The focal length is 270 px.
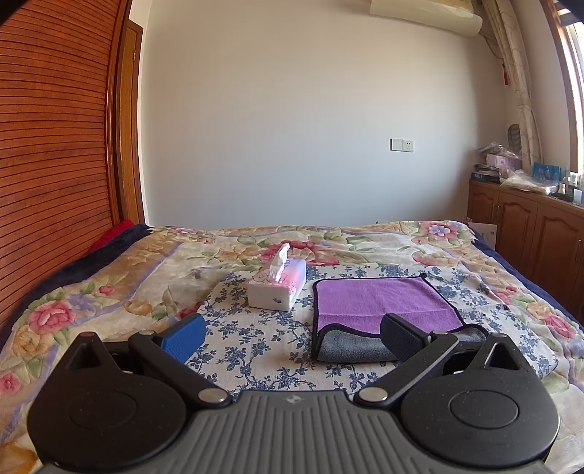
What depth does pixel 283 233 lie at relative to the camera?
1.083 metres

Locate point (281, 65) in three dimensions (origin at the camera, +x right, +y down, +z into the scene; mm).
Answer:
(-89, -1273, 1529)

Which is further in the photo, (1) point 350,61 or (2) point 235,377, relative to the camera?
(1) point 350,61

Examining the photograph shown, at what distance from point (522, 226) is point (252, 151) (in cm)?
178.9

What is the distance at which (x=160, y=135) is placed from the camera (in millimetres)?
1706

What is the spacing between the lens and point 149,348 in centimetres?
7.9

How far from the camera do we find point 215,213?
189.9 centimetres

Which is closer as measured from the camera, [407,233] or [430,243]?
[430,243]

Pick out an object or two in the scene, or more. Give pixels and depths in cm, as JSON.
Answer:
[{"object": "grey underside", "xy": [350, 348], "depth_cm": 36.8}, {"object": "blue-flowered cloth", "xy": [248, 339], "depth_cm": 43.6}, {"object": "floral bedspread", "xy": [110, 292], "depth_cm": 57.2}, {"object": "purple towel", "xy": [380, 303], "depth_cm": 53.5}]

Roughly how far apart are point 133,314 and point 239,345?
296 mm

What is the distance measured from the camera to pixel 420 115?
1.596 m

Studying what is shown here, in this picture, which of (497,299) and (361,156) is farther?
(361,156)

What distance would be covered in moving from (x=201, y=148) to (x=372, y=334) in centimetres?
177.4

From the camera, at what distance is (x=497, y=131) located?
155.0 centimetres

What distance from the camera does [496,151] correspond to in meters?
1.412

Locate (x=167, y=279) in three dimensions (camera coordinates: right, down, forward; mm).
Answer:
(-351, 74, 693)

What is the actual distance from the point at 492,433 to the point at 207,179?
1.981 metres

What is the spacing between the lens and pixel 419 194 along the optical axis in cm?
178.3
